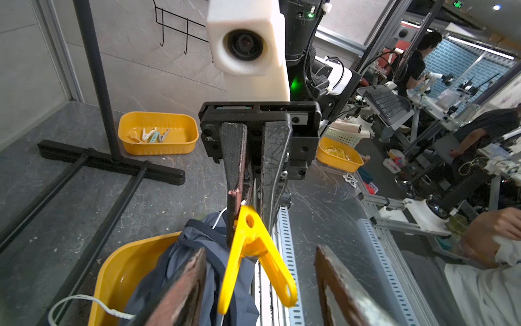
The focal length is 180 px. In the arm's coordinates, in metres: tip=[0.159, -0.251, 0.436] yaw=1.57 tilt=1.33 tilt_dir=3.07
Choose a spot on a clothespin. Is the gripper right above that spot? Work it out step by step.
Clothespin: at (254, 254)
Where the gripper would land: (260, 259)
Error right in the image ≈ -0.004 m
Error up in the image ≈ 0.002 m
Image right, in the arm's axes = (cos(yaw), sin(yaw)) = (cos(1.57), sin(1.57)) = (0.001, 1.000)
Image up, in the arm's axes = (-sin(yaw), cos(yaw)) = (-1.000, 0.001)
Move = error right * image right + error up * image up = -0.004 * (0.001, 1.000) + 0.002 * (-1.000, 0.001) = (-0.002, -0.004) m
New position = tip + move = (0.159, -0.251) + (-0.002, -0.004) = (0.157, -0.255) m
Length of the move = sqrt((-0.002)^2 + (-0.004)^2) = 0.004 m
Lined up (within 0.02 m)? 0.004 < 0.02, so yes
